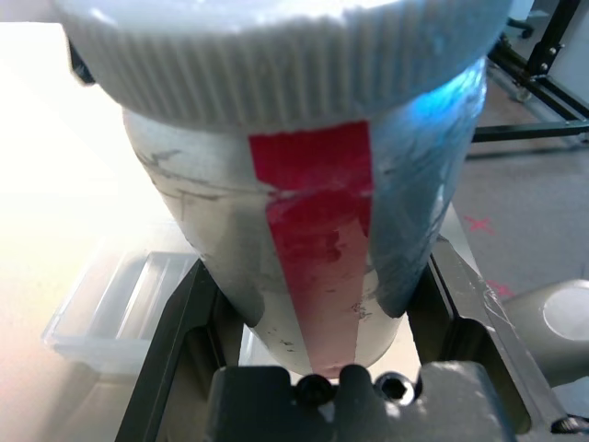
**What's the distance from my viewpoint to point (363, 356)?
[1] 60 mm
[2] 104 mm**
2

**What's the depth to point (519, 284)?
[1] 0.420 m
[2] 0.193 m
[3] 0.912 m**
3

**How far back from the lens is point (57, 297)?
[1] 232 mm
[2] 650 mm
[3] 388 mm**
1

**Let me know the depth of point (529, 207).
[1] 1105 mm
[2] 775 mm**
1

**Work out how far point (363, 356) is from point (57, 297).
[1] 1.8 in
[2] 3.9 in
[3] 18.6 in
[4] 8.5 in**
4

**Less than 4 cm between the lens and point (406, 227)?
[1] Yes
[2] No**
2

